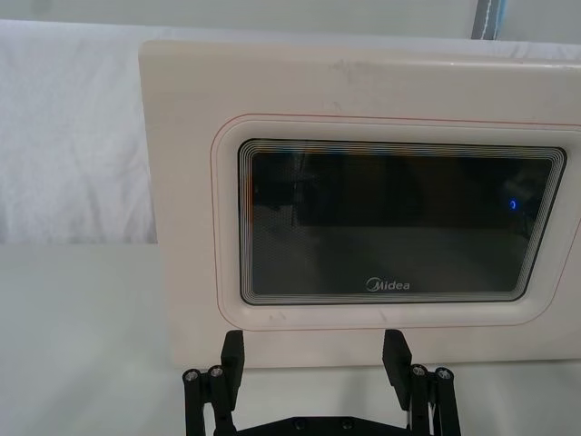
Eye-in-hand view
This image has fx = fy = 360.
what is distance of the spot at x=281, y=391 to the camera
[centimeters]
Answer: About 28.8 centimeters
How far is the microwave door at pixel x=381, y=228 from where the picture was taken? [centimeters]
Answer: About 25.6 centimeters
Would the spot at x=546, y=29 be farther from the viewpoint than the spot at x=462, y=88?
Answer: Yes
